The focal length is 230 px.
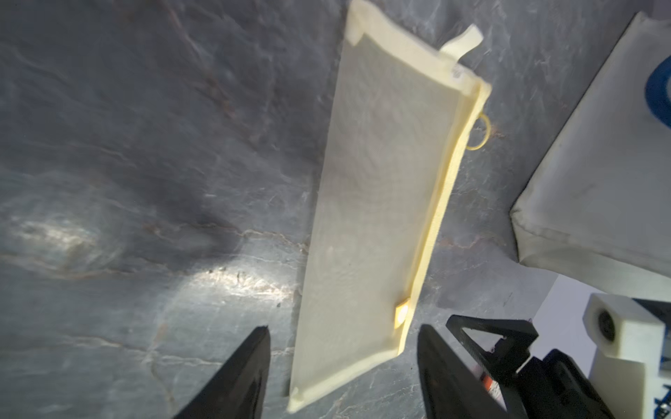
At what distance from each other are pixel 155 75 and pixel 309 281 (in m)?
0.115

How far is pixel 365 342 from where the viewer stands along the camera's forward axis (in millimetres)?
201

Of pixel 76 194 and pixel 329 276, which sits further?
pixel 329 276

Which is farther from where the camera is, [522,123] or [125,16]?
[522,123]

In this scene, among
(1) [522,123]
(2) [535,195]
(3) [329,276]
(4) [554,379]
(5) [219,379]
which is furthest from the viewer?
(2) [535,195]

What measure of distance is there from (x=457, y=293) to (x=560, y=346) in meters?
0.623

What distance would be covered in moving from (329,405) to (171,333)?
0.158m

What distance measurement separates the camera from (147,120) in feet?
0.263

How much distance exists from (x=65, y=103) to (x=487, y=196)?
29.1 cm

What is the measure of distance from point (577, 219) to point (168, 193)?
0.361 metres

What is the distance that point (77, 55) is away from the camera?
67 millimetres

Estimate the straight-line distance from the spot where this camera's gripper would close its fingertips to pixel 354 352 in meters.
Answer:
0.121

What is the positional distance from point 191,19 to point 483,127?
0.681 ft

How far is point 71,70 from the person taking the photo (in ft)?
0.222

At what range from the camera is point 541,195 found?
11.28 inches

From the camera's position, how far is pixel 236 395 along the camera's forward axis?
0.221 feet

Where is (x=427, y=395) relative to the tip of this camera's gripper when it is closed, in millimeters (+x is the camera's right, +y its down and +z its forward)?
(32, 14, -10)

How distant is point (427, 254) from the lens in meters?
0.205

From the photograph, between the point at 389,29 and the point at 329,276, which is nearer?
the point at 389,29

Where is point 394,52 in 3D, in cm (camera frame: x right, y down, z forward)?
(3.0, -7.6, 12.5)

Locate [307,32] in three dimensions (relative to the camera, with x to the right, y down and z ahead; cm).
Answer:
(-1.3, -6.8, 9.9)

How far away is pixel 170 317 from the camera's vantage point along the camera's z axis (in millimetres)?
105

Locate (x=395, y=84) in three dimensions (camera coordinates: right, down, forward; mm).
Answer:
(32, -64, 132)

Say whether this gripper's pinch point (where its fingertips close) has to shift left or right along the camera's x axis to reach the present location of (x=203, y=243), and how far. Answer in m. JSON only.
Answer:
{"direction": "left", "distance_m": 0.059}

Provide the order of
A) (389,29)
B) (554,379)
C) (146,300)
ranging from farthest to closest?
(554,379), (389,29), (146,300)

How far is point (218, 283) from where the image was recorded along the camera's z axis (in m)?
0.112

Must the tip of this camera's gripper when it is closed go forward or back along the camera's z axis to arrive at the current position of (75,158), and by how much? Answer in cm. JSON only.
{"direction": "back", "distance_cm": 2.2}
